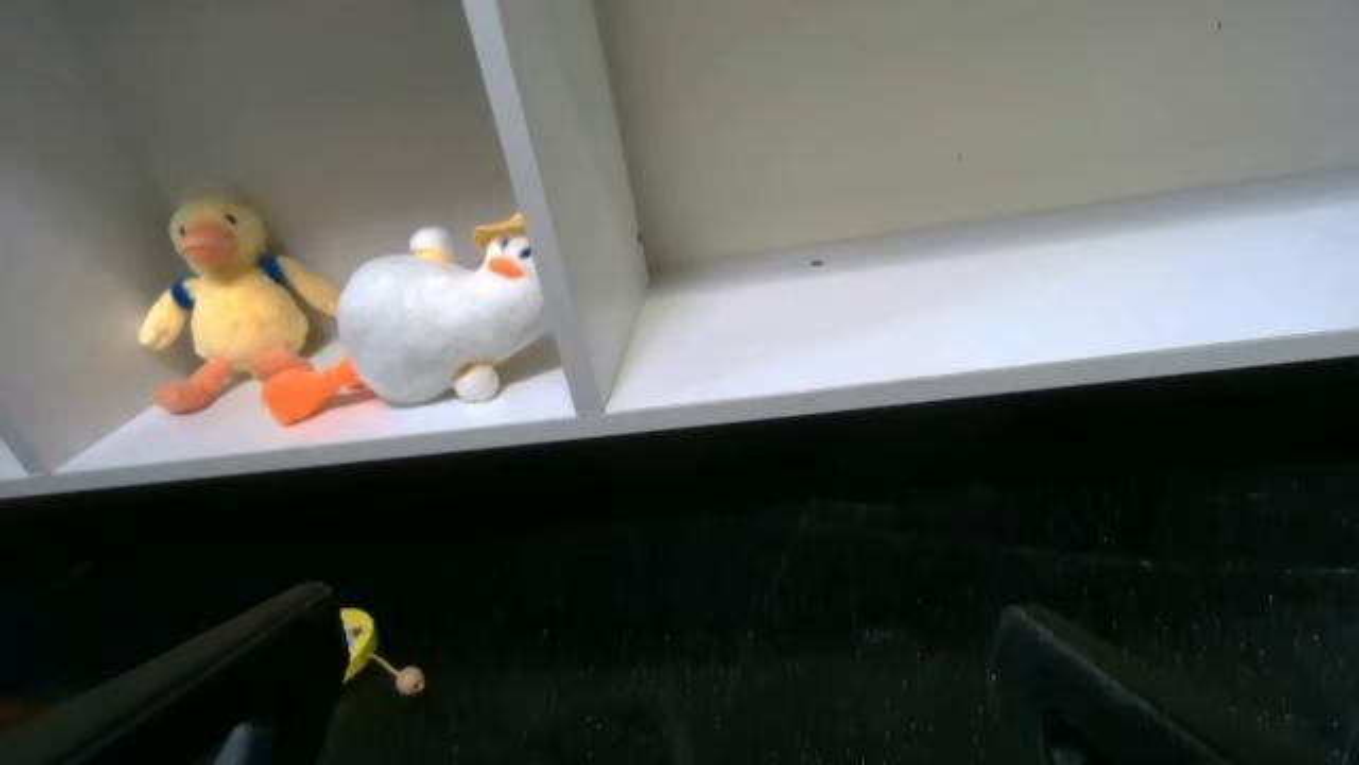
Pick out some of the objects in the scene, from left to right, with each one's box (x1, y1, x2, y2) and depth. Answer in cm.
- yellow duck plush toy: [138, 200, 338, 414]; 42.3 cm
- white duck plush toy: [263, 215, 544, 425]; 33.6 cm

